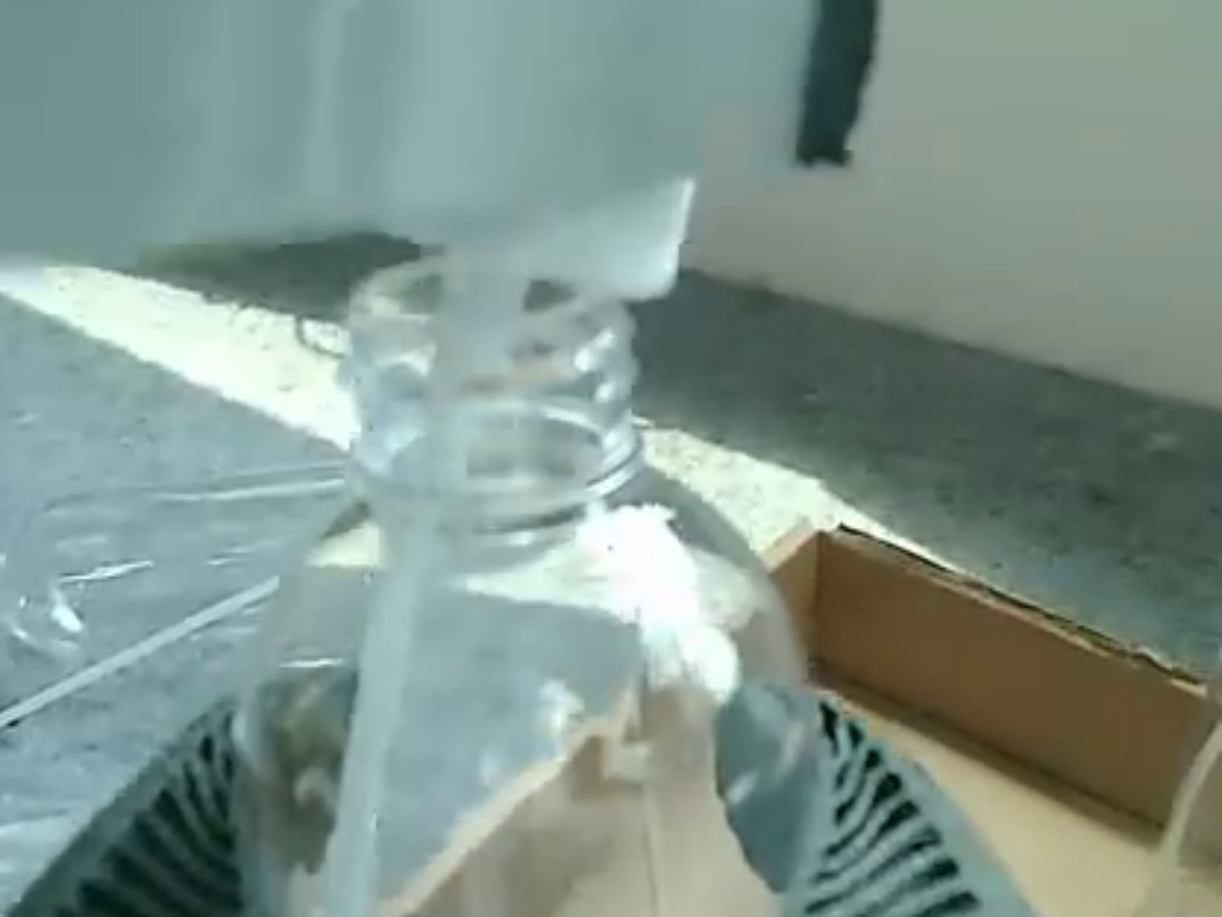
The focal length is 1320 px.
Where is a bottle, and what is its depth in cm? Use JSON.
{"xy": [571, 645], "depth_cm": 9.4}
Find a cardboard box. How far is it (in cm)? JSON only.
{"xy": [1041, 724], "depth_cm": 29.2}
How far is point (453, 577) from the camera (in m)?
0.095
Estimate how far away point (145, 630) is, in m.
0.347
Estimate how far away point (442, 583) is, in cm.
9.5
